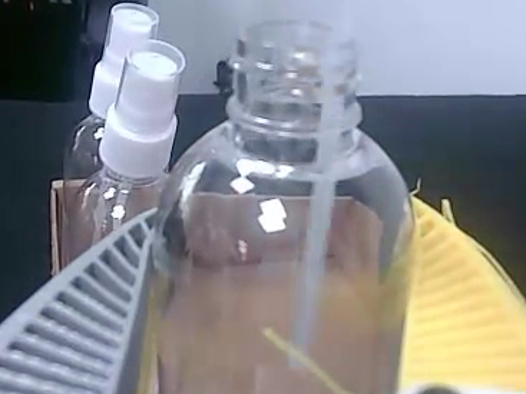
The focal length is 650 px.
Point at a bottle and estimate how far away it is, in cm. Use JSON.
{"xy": [247, 390], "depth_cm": 9.5}
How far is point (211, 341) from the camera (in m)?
0.097
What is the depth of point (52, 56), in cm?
175.0
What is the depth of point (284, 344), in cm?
9.4
